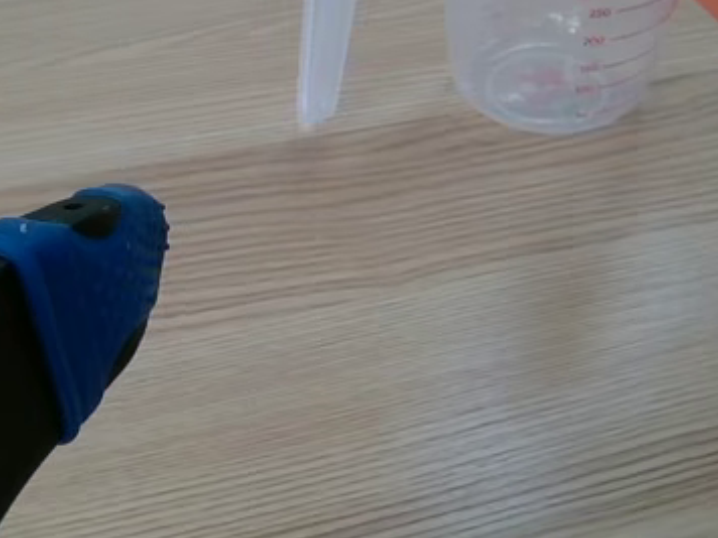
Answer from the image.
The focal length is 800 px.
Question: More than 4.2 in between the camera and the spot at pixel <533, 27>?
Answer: yes

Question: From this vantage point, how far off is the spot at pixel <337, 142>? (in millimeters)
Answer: around 294 mm

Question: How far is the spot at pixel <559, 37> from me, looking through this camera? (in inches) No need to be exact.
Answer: around 10 in

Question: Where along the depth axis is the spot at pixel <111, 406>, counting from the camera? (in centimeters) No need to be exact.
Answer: around 22 cm

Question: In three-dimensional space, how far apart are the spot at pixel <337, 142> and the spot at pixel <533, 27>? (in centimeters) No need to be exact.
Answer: around 8 cm

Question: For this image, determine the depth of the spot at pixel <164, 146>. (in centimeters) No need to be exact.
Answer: around 30 cm

